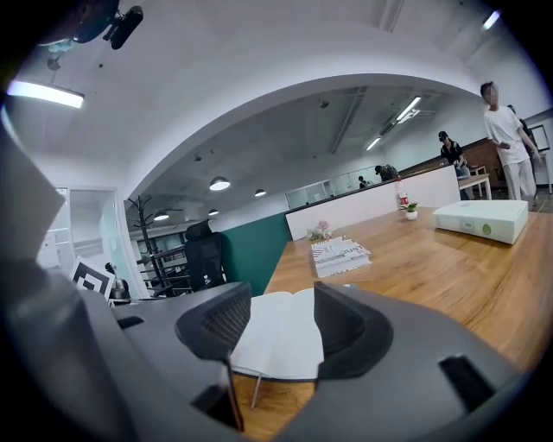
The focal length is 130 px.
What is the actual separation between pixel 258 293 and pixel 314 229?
2.559 ft

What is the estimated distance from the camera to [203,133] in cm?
118.3

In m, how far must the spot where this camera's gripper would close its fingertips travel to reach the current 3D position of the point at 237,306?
0.04

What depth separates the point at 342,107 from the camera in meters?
2.72

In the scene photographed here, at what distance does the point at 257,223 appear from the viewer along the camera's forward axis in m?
1.06

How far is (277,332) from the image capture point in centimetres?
18.9

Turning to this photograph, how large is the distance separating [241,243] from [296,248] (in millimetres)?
564

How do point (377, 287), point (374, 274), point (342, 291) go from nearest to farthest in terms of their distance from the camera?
point (342, 291) → point (377, 287) → point (374, 274)

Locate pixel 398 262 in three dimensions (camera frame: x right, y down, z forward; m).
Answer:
(0.320, 0.115, 0.271)

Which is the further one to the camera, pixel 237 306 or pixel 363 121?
pixel 363 121

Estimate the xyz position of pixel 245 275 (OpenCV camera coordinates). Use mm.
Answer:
(-307, 503, 1093)

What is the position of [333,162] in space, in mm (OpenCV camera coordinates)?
(2145, -2313, 4835)

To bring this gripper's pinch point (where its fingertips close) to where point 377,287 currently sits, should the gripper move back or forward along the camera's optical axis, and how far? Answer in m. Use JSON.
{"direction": "forward", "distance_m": 0.120}

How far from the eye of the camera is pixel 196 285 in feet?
3.35

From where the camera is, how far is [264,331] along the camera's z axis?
7.81 inches

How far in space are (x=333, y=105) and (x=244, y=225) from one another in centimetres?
383.1

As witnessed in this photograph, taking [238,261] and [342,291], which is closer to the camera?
[342,291]

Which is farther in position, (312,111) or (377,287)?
(312,111)

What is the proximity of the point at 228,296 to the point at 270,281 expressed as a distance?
380mm

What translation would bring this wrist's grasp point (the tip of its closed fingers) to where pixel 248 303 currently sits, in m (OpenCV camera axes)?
(-0.020, 0.019, -0.007)

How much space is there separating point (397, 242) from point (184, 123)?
2121 mm

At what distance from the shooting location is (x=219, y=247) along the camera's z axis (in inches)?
42.09

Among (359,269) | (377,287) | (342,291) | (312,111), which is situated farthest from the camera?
(312,111)

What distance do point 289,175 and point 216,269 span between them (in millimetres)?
4788

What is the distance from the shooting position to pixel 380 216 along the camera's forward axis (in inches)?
31.21

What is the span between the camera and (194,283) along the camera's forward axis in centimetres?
102.9

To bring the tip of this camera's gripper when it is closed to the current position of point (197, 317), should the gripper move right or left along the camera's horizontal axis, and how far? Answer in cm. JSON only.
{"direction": "left", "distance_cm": 3.6}
